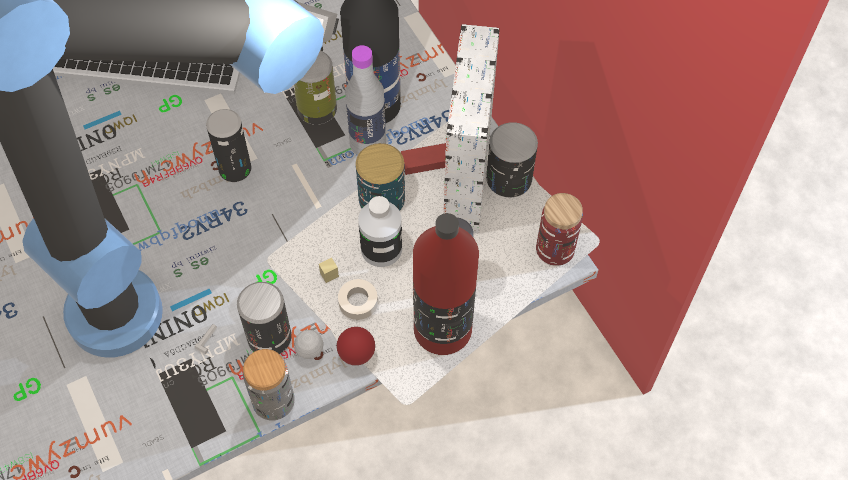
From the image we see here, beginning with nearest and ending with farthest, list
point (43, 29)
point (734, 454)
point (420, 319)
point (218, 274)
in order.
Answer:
point (43, 29), point (420, 319), point (218, 274), point (734, 454)

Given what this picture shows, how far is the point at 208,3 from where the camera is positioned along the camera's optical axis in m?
1.31

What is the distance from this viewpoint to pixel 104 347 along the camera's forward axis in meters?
1.69

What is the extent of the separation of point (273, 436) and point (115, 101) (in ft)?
2.15

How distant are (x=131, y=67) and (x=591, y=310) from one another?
45.31 inches

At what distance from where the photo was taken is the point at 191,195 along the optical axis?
185.3 centimetres

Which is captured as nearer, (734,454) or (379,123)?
(379,123)

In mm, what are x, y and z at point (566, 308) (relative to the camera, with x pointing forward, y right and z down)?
(2604, 320, 154)

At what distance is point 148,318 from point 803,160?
1.75m

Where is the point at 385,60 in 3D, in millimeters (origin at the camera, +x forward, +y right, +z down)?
(1782, -59, -276)

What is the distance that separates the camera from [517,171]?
5.848 feet

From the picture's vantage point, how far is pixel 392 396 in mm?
2498

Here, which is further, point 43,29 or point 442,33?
point 442,33

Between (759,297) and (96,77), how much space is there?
152.4 centimetres

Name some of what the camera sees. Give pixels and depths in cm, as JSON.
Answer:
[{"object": "can", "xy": [511, 159], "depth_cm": 175.8}]

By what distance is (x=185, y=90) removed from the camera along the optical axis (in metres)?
1.96

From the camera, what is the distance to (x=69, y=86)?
77.14 inches

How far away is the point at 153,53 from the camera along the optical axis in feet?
4.21
